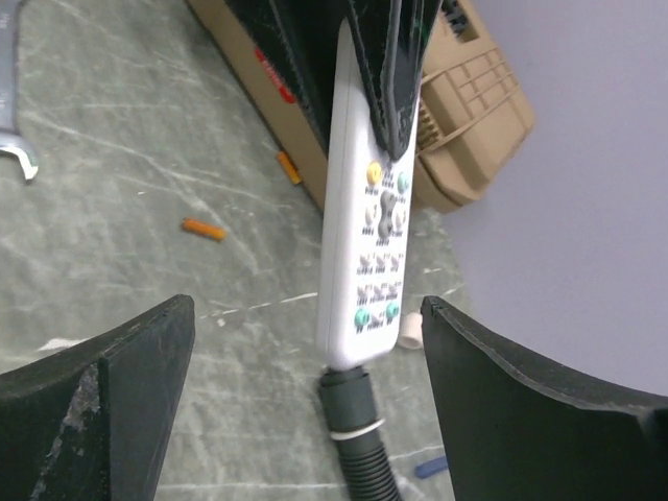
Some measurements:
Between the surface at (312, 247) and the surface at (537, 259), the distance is 34.4 centimetres.
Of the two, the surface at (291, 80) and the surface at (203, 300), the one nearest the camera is the surface at (291, 80).
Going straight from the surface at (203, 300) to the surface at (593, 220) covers 51.2 centimetres.
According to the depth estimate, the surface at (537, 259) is 66.5 centimetres from the camera.
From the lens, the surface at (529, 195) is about 66.4 centimetres away.
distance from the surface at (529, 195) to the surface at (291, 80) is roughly 57.9 centimetres
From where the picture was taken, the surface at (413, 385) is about 58.5 centimetres away.
